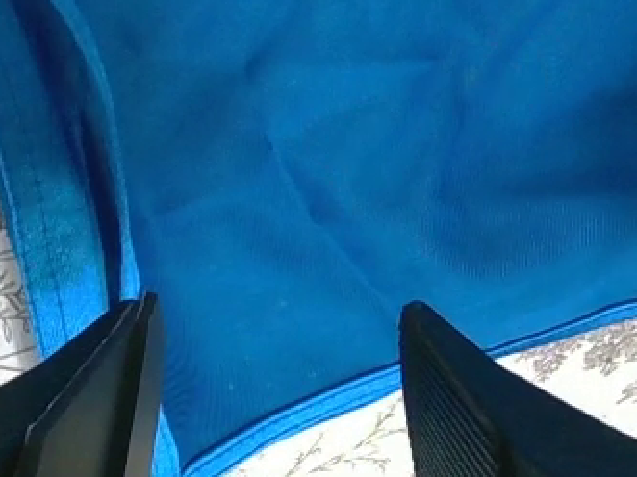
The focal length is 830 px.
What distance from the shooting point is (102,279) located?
173 millimetres

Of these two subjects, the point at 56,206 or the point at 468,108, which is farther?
the point at 468,108

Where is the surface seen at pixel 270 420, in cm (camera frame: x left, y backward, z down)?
(1.3, -22.0, 4.8)

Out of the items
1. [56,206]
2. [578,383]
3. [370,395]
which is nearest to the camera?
[56,206]

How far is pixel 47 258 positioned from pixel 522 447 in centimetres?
11.3

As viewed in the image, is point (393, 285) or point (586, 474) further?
point (393, 285)

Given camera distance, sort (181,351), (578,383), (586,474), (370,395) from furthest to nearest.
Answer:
1. (578,383)
2. (370,395)
3. (181,351)
4. (586,474)

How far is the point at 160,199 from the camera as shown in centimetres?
17.5

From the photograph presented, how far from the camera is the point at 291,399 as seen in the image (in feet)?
0.723

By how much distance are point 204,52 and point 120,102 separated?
0.020 meters

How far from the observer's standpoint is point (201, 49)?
16.2 cm

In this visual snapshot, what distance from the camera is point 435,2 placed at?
0.598ft

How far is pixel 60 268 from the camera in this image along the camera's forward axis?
0.548 ft

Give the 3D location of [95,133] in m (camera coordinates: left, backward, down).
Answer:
(0.042, -0.154, -0.020)

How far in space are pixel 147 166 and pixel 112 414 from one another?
0.243 ft

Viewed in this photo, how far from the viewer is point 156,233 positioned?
0.589ft

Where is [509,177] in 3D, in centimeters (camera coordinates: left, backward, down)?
(-5.0, -21.8, -1.6)

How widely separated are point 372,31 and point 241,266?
0.202 ft

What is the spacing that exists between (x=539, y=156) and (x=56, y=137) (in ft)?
0.413

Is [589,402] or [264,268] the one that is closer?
[264,268]

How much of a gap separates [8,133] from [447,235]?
0.113 m

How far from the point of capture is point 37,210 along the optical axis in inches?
6.23

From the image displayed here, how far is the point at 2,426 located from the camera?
8.6 cm
